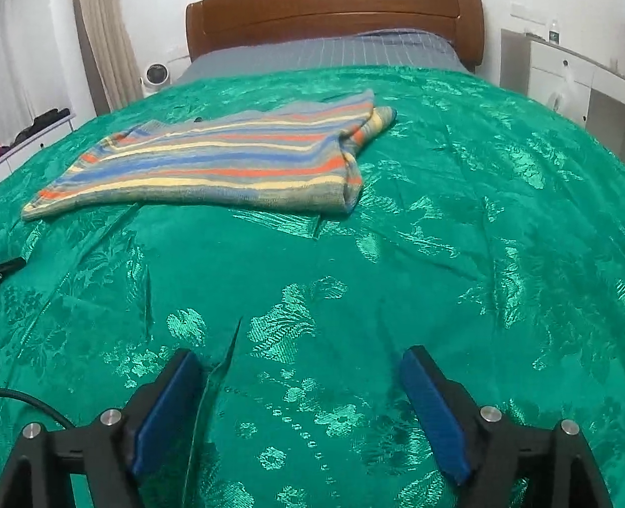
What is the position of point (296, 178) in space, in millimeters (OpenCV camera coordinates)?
(-10, -49, 193)

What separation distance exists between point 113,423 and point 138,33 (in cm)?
273.8

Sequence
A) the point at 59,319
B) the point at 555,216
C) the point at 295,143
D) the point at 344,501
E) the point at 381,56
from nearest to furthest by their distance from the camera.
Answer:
1. the point at 344,501
2. the point at 59,319
3. the point at 555,216
4. the point at 295,143
5. the point at 381,56

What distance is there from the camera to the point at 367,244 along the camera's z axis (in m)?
0.152

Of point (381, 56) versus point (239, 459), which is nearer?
point (239, 459)

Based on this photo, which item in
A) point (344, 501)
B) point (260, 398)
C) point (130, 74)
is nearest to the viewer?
point (344, 501)

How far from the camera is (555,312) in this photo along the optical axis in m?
0.107

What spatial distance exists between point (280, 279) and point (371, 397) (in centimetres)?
6.9

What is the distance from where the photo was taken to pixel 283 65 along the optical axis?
3.872 ft

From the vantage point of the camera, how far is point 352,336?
11.3cm

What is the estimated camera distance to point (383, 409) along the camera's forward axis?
90 mm

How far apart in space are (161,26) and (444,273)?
254.6 cm

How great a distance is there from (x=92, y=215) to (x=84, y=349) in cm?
15.1

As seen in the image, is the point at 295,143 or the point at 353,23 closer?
the point at 295,143

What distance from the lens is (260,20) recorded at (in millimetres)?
1440

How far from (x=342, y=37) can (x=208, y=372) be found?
168.2cm

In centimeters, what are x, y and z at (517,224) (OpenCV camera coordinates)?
(12.7, -2.0, 16.0)

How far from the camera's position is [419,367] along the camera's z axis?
88mm

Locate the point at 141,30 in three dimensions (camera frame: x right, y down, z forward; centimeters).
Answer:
(-129.8, -178.0, 163.8)

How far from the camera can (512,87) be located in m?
1.206

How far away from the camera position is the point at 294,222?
17.5 centimetres

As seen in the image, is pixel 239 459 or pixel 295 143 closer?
pixel 239 459
